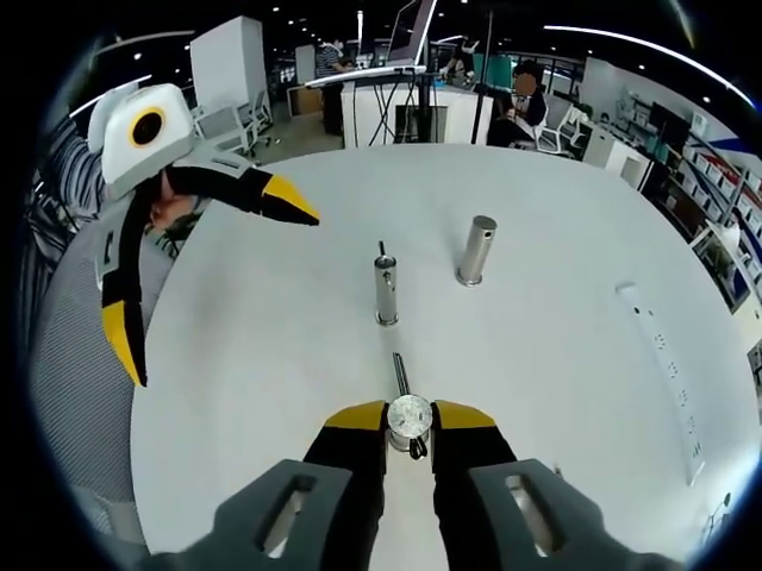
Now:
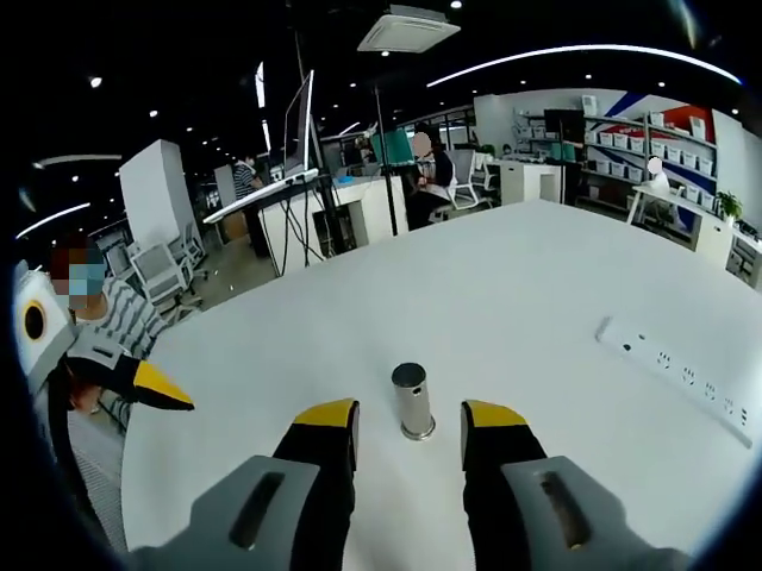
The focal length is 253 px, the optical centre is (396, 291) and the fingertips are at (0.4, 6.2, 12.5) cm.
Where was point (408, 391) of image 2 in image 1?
[481, 233]
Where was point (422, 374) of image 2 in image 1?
[493, 225]
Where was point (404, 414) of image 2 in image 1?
[464, 259]
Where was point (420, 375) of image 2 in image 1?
[493, 225]
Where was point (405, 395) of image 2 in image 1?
[476, 236]
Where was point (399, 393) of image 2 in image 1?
[472, 232]
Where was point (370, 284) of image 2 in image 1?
[452, 172]
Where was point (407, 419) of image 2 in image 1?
[465, 264]
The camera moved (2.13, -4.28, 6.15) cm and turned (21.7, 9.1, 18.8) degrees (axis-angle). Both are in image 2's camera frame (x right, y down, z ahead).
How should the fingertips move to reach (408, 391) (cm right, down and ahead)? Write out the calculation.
Match in image 1: (481, 233)
Lens distortion: too large to triangulate
Depth by eye ≈ 13.2 cm
Right of the camera ≈ 0.7 cm
Down from the camera ≈ 5.5 cm
Offset = (right, down, depth) − fingertips = (0.7, 5.5, 13.2) − (0.4, 6.2, 12.5) = (0.3, -0.7, 0.7) cm
Would closing now pinch that exact spot? maybe
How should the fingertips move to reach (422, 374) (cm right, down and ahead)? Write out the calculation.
Match in image 1: (493, 225)
Lens distortion: too large to triangulate
Depth by eye ≈ 13.6 cm
Right of the camera = (x − centre x) × depth / focal length = (422 − 396) × 13.6 / 253 = 1.4 cm
Down from the camera = (y − centre y) × depth / focal length = (374 − 291) × 13.6 / 253 = 4.5 cm
Offset = (right, down, depth) − fingertips = (1.4, 4.5, 13.6) − (0.4, 6.2, 12.5) = (1.0, -1.7, 1.1) cm
Would closing now pinch that exact spot? maybe
